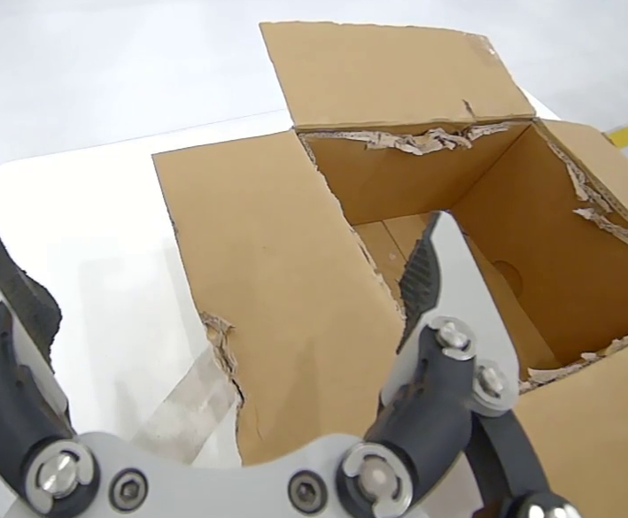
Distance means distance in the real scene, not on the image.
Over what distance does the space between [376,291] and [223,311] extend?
0.325 feet

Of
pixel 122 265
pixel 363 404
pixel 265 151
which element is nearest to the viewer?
pixel 363 404

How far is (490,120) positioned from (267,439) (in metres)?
0.388

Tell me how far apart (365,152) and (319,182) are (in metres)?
0.106

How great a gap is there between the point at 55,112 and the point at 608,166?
1464mm

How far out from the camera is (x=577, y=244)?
0.490 meters

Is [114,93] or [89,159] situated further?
[114,93]

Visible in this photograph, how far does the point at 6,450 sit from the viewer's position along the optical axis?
7.1 centimetres

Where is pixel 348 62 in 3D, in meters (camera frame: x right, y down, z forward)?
(0.035, -0.184, 0.394)

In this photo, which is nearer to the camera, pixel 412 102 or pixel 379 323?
pixel 379 323

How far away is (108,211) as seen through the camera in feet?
1.390

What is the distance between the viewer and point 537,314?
0.552 m

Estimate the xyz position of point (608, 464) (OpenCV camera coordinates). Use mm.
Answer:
(166, 116, 287)

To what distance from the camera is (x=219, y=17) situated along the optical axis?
6.191 ft

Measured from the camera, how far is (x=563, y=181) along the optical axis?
487 mm

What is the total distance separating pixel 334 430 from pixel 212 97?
154.7cm

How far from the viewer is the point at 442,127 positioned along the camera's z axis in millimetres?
433

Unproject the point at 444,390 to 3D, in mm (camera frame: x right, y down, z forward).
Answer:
(26, 27, 99)

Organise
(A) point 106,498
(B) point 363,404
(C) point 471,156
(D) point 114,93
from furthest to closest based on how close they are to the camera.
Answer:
(D) point 114,93, (C) point 471,156, (B) point 363,404, (A) point 106,498

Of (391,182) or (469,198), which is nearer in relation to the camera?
(391,182)

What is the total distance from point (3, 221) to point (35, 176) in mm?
67

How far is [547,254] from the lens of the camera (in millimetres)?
522

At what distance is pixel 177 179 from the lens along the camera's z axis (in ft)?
0.937
